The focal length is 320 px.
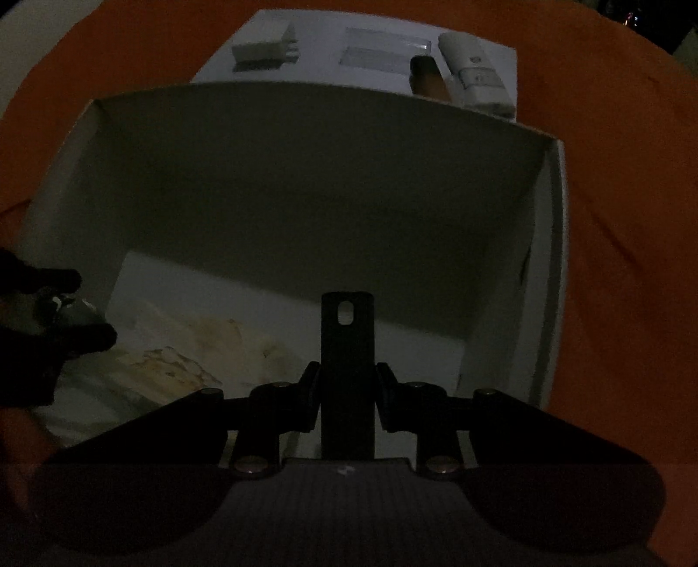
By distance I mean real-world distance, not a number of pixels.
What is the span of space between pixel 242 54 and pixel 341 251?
267 millimetres

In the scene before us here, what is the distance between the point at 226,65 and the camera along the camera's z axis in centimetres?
29.6

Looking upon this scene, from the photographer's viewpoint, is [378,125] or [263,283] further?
[263,283]

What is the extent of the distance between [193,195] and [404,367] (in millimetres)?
260

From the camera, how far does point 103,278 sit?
25.3 cm

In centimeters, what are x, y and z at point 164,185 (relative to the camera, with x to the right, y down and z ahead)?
(-20.4, -12.2, 29.2)

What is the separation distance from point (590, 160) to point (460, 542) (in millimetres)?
422

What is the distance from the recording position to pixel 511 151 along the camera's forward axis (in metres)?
0.16

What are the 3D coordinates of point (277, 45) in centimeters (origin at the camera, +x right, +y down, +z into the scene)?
(-8.4, -27.7, 27.0)

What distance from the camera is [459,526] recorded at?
0.04 metres

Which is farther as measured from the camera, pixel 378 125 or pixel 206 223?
pixel 206 223

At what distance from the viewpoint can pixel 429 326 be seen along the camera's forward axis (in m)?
0.27

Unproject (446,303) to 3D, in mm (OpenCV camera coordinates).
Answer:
(78, 4, 268)

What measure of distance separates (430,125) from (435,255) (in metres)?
0.13

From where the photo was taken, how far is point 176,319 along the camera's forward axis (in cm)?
26.6

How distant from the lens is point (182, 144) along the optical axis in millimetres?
231

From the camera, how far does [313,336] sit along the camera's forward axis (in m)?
0.27

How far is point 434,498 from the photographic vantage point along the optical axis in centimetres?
4.7

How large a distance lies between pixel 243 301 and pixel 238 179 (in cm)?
11.6

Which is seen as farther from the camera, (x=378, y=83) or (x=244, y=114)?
(x=378, y=83)

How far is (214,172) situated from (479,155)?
235mm
